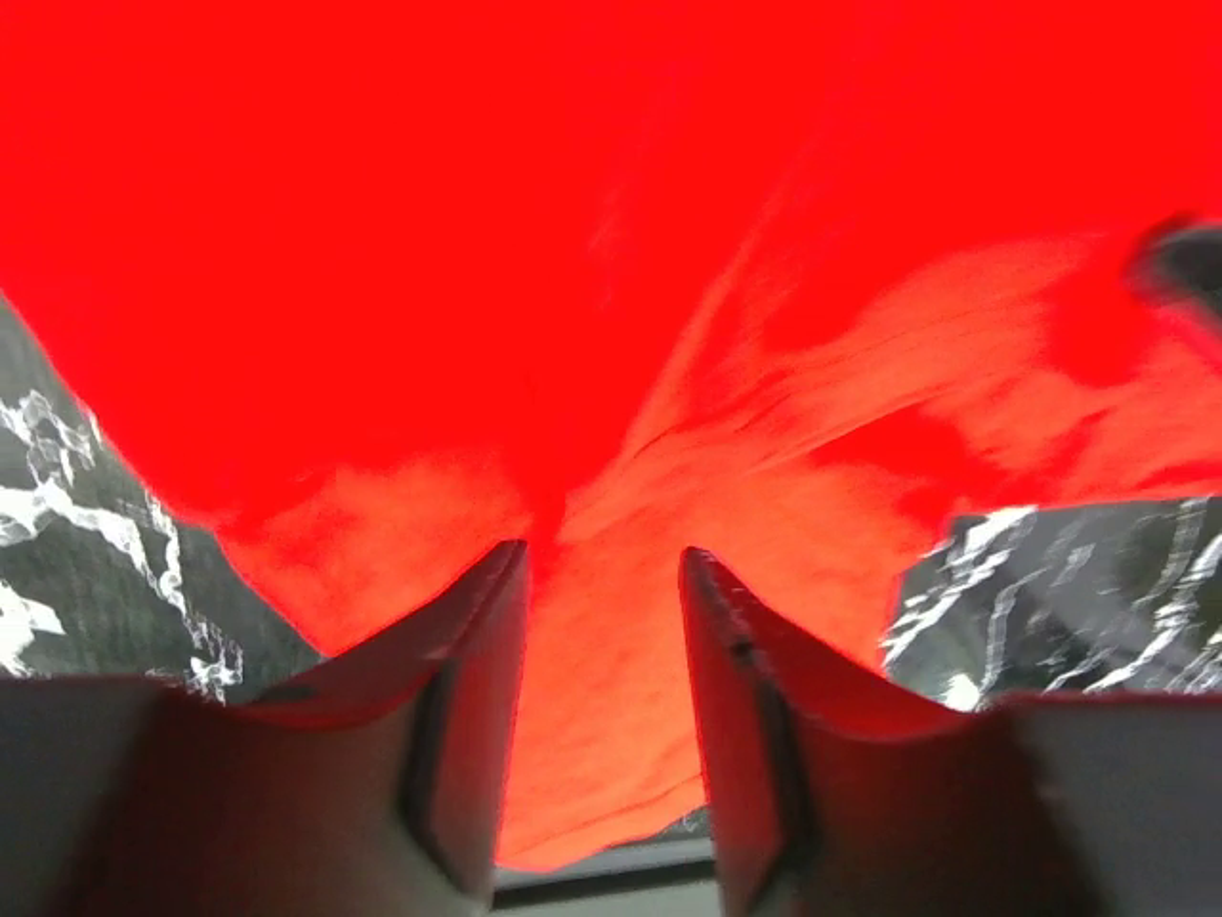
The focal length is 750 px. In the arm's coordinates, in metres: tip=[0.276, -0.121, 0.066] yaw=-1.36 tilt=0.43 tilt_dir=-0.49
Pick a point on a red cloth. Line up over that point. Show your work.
Red cloth: pixel (625, 281)
Going straight down, the gripper lands at: (548, 437)
Offset right in the image ≈ 0.021 m
Offset up in the image ≈ 0.040 m
Image right, in the arm's axes = (cos(yaw), sin(yaw)) = (cos(-1.36), sin(-1.36)) = (0.209, -0.978)
Image up, in the arm's axes = (-sin(yaw), cos(yaw)) = (0.978, 0.209)
Move = offset right × image right + offset up × image up = 0.021 × (0.209, -0.978) + 0.040 × (0.978, 0.209) = (0.044, -0.012) m
Goal = tip + move = (0.276, -0.121) + (0.044, -0.012) = (0.320, -0.133) m
Distance to move = √(0.044² + (-0.012)²) = 0.046 m
Lined up to begin with (within 0.02 m)? 0.046 ≥ 0.02, so no
